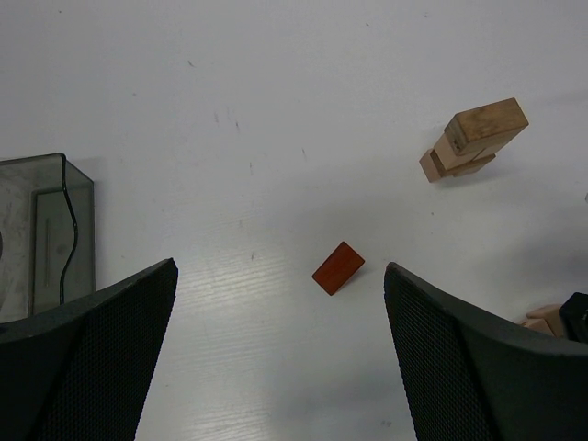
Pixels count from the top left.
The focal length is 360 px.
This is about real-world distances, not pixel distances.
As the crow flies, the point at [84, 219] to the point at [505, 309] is 462 mm.
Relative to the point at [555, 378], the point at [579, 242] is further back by 345 mm.
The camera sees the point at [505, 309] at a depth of 377 mm.
